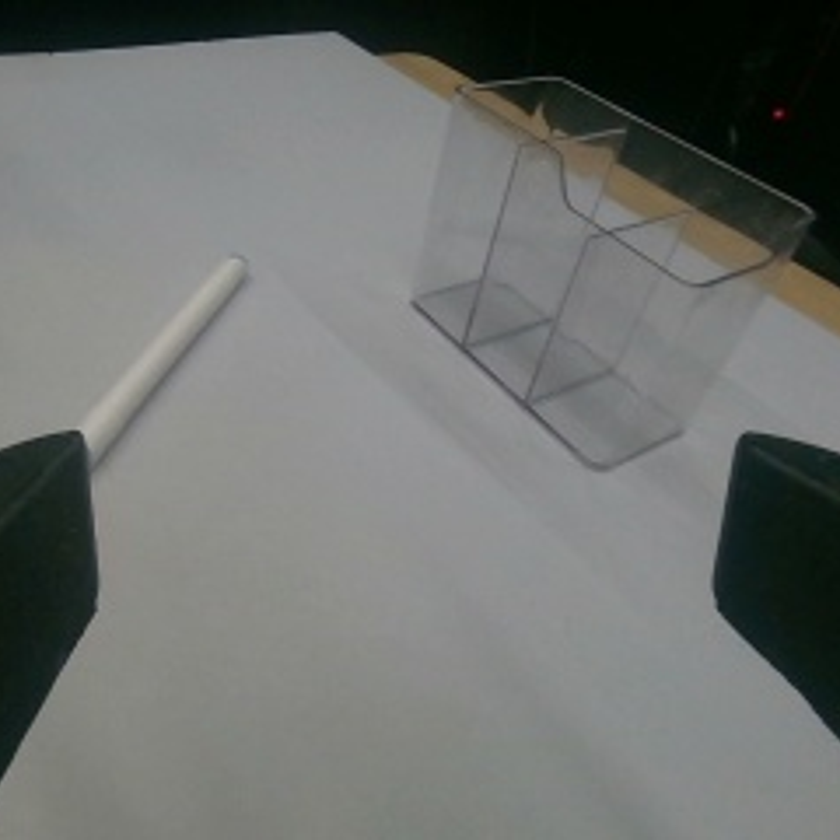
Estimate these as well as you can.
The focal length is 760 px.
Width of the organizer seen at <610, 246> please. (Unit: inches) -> ~5.1 inches.
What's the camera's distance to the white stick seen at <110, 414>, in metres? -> ~0.270 metres.
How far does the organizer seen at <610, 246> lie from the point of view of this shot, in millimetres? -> ~256 millimetres.
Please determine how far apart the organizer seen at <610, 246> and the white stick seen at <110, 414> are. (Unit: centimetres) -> ~18.2 centimetres.
